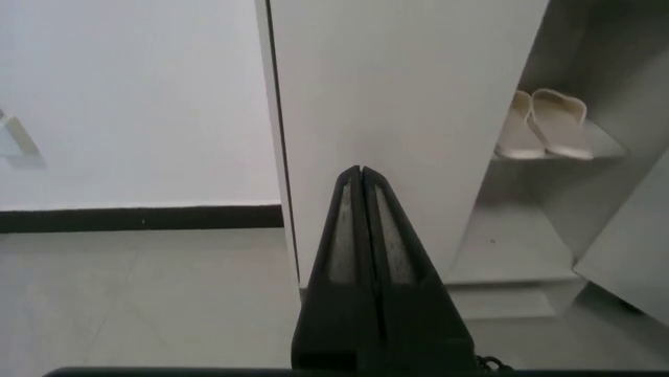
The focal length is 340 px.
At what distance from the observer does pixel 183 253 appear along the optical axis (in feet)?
2.665

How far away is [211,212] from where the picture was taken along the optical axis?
82.9 cm

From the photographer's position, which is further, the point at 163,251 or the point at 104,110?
the point at 163,251

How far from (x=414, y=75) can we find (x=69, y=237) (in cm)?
93.7

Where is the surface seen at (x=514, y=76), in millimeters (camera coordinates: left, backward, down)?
(-185, -345, -117)

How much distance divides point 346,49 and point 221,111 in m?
0.426

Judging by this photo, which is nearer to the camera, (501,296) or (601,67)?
(601,67)

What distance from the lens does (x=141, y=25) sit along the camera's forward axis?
0.571 m

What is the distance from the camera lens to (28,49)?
1.946 ft

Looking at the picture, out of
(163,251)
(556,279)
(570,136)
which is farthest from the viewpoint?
(163,251)

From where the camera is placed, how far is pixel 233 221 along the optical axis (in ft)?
2.773

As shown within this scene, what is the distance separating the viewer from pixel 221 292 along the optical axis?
2.418 ft

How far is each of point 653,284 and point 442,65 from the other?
49.5 cm

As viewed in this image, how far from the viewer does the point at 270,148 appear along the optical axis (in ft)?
2.386

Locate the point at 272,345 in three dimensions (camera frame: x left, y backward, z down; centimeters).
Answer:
(11.5, -65.7, 29.2)

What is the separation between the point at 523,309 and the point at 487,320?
7.4 centimetres

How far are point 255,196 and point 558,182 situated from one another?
2.107 feet

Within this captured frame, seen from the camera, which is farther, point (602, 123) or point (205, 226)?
point (205, 226)

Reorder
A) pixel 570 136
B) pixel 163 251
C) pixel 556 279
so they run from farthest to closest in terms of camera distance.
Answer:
pixel 163 251, pixel 556 279, pixel 570 136

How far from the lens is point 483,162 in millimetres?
417

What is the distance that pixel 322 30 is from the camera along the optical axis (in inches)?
11.91

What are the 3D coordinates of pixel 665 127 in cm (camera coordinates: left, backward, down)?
(-44.1, -45.0, -8.6)

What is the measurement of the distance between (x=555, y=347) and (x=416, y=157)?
53.1 cm
